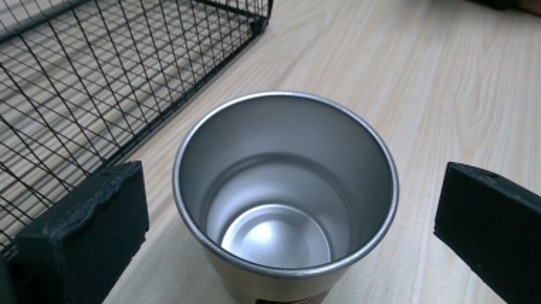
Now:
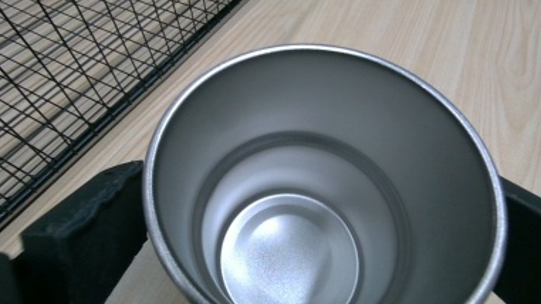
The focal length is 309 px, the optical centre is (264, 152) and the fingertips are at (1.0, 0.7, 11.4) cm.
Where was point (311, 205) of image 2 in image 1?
[291, 212]
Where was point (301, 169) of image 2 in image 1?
[282, 182]
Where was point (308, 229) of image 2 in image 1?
[290, 231]
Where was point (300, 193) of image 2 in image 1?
[282, 204]
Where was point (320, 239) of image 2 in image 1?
[299, 238]
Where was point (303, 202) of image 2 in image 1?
[285, 210]
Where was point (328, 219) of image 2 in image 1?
[305, 222]
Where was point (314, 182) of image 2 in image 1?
[292, 193]
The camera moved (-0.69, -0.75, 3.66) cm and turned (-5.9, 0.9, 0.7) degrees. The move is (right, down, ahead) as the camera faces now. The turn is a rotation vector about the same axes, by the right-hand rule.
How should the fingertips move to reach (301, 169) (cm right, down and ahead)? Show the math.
Match in image 1: (282, 182)
Lens distortion: small
With the camera's turn undone = (282, 182) rotated by (5.9, -0.9, -0.7) degrees = (277, 150)
Disparity in x = 277 - 301 = -24 px
Pixels from centre = 277 - 264 = 13 px
Depth = (focal length * move right - pixels from centre * move ahead) / disparity = (309 * (-0.69) - 13 * 3.66) / (-24) = (-213.21 - 47.58) / (-24) = -260.79 / (-24) = 10.9 cm
Right of the camera = (x - centre x) * depth / focal length = (301 - 264) * 10.9 / 309 = 1.3 cm
Down from the camera = (y - centre y) * depth / focal length = (169 - 152) * 10.9 / 309 = 0.6 cm
Offset = (right, down, depth) - fingertips = (1.3, 0.6, 10.9) - (1.0, 0.7, 11.4) = (0.3, -0.1, -0.5) cm
Between the fingers? yes
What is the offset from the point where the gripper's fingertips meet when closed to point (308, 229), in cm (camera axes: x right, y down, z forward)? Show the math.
Match in image 1: (290, 231)
Lens distortion: small
With the camera's turn undone = (290, 231) rotated by (5.9, -0.9, -0.7) degrees = (285, 197)
Disparity in y = 197 - 229 = -32 px
Pixels from centre = 197 - 152 = 45 px
Depth = (focal length * move down - pixels from centre * move ahead) / disparity = (309 * (-0.75) - 45 * 3.66) / (-32) = (-231.75 - 164.7) / (-32) = -396.45 / (-32) = 12.4 cm
Right of the camera = (x - centre x) * depth / focal length = (308 - 264) * 12.4 / 309 = 1.8 cm
Down from the camera = (y - centre y) * depth / focal length = (229 - 152) * 12.4 / 309 = 3.1 cm
Offset = (right, down, depth) - fingertips = (1.8, 3.1, 12.4) - (1.0, 0.7, 11.4) = (0.8, 2.4, 1.0) cm
Between the fingers? no
